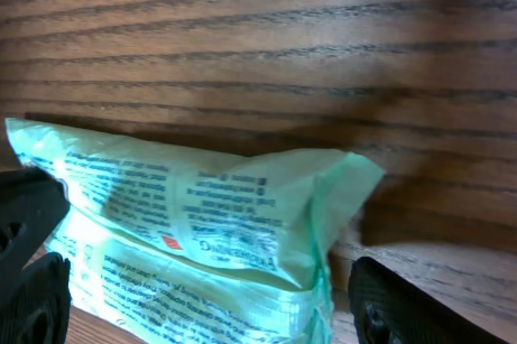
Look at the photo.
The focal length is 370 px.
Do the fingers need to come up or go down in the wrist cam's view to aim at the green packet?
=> Up
